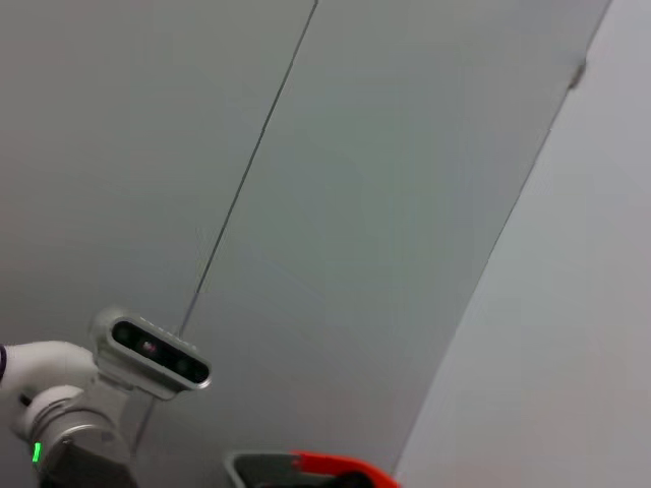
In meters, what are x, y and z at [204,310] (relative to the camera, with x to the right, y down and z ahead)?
(-0.165, 0.083, 0.797)

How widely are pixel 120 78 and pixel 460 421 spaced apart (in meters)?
0.63

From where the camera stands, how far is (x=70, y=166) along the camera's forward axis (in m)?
0.70

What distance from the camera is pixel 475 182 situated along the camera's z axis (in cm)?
90.4

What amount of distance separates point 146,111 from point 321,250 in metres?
0.28

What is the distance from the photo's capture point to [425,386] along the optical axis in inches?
37.71

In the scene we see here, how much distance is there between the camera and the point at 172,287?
2.537 feet

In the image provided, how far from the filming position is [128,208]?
0.73 m

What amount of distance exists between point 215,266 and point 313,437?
1.001 ft

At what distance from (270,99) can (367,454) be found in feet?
1.80

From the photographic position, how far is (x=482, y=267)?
0.94 metres

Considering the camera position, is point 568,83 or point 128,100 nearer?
point 128,100

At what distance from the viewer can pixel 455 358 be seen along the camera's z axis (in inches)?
36.87

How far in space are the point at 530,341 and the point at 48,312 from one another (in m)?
0.60

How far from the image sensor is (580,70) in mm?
927

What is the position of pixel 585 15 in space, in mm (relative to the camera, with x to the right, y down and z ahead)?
(370, -338, 910)

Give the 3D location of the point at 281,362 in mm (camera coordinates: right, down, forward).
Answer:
(-71, 162, 856)

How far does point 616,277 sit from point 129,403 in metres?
0.62

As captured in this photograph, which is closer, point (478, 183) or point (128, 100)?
point (128, 100)

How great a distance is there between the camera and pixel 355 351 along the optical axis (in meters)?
0.90

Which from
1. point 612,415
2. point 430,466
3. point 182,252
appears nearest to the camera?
point 612,415

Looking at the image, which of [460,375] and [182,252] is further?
[460,375]

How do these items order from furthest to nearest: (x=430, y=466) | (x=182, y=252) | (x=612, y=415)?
1. (x=430, y=466)
2. (x=182, y=252)
3. (x=612, y=415)
